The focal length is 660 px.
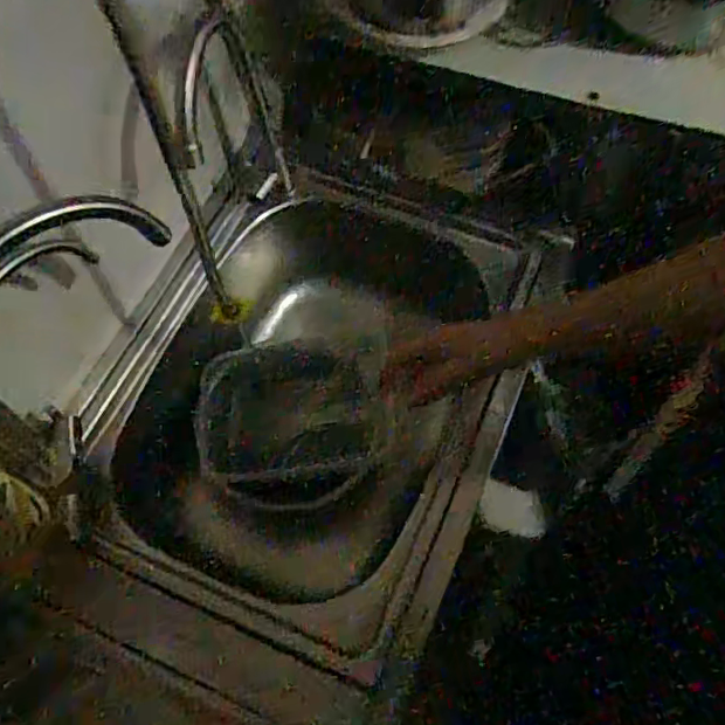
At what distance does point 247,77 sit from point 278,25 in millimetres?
71

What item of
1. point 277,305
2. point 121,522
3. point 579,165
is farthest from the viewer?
point 277,305

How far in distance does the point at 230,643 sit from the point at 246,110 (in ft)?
1.851

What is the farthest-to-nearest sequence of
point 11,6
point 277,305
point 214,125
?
point 277,305 > point 214,125 > point 11,6

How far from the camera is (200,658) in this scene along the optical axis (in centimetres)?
55.2

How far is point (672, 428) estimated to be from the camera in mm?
621

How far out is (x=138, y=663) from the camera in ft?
1.761

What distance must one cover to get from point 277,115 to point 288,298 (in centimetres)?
22.7

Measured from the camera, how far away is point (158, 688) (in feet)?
1.727

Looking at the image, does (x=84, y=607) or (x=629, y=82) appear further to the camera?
(x=629, y=82)

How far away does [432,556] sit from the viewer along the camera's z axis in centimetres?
62.4

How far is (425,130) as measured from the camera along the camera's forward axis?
0.723m

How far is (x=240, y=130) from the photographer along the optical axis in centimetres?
77.1

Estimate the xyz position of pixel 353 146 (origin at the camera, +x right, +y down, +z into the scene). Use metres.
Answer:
(-0.010, -0.251, 0.769)

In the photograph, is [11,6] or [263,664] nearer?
[11,6]

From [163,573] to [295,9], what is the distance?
0.560 m

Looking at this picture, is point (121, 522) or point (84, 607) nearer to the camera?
point (84, 607)

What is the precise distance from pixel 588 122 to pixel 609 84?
4.6 centimetres

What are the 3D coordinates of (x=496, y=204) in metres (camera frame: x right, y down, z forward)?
(0.148, -0.175, 0.730)

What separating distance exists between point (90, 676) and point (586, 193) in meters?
0.634

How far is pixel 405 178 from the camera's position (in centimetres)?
77.0

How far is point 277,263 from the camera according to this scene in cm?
84.6

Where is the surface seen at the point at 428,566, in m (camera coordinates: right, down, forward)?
(0.062, 0.191, 0.620)
